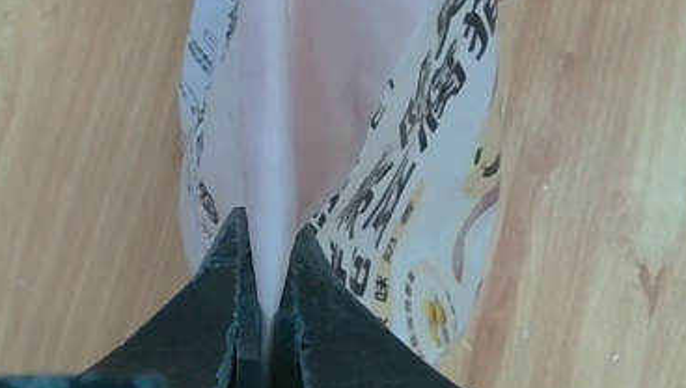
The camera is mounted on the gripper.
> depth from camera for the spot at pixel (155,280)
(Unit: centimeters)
40.6
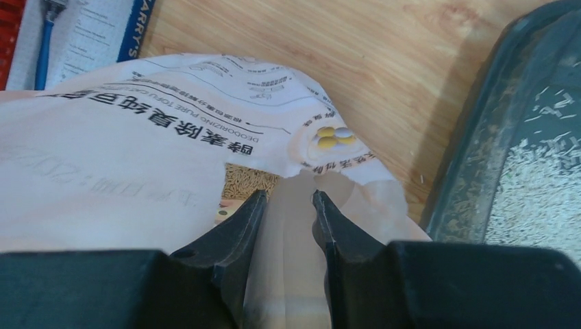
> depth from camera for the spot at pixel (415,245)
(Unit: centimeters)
3.5
